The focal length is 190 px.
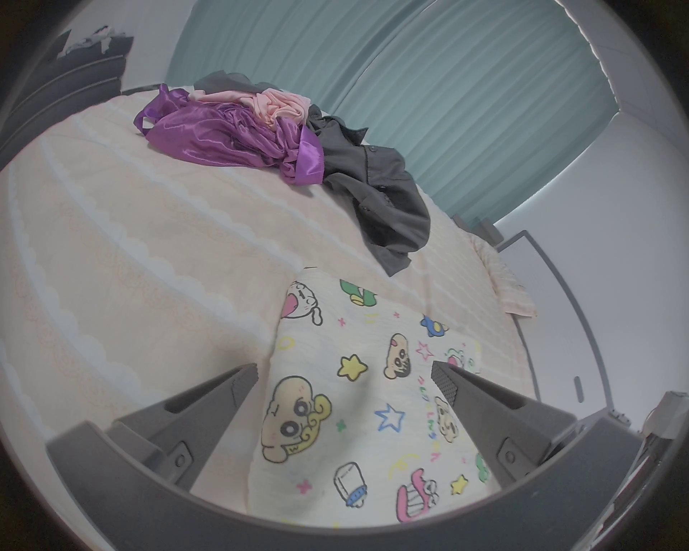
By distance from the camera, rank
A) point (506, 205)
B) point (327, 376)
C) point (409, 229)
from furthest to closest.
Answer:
1. point (506, 205)
2. point (409, 229)
3. point (327, 376)

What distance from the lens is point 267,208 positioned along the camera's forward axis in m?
0.20

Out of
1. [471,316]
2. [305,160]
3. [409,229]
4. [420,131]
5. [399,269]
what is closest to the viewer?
[305,160]

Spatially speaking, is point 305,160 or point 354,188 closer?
point 305,160

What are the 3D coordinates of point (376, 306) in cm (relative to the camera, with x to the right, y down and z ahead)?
(3.4, 3.2, 18.8)

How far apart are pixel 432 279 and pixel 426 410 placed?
0.958 ft

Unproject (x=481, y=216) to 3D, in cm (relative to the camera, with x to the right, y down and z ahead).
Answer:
(134.7, -58.3, 152.1)

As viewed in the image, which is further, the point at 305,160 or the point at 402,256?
the point at 402,256

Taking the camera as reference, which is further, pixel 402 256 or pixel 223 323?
pixel 402 256

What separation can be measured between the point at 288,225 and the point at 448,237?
0.79 m

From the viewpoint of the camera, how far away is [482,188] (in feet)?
4.21

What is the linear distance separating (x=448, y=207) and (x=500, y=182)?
536mm

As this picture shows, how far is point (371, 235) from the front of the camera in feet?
0.96

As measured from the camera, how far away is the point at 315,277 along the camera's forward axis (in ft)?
0.57

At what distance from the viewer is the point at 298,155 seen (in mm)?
213

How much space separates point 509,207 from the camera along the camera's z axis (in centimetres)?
134.9

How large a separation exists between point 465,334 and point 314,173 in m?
0.42

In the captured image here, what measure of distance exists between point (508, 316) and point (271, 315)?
4.210ft

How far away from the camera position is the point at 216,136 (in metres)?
0.17

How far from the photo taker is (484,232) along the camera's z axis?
145.3cm

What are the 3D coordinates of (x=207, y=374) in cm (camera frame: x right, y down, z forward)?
(-8.7, 6.3, 9.3)

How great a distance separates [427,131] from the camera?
3.428 ft

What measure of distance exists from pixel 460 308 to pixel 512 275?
45.50 inches
